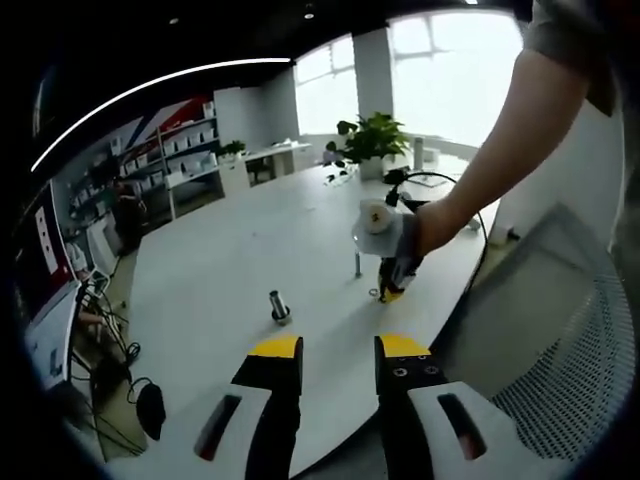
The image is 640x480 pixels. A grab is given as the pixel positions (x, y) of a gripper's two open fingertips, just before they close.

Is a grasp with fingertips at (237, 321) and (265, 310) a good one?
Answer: No

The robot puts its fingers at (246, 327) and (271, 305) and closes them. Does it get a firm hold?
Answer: No

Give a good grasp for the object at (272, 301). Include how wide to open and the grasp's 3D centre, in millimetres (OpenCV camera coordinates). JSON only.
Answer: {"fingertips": [[262, 313], [295, 300]], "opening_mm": 61, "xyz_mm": [-97, 108, 342]}

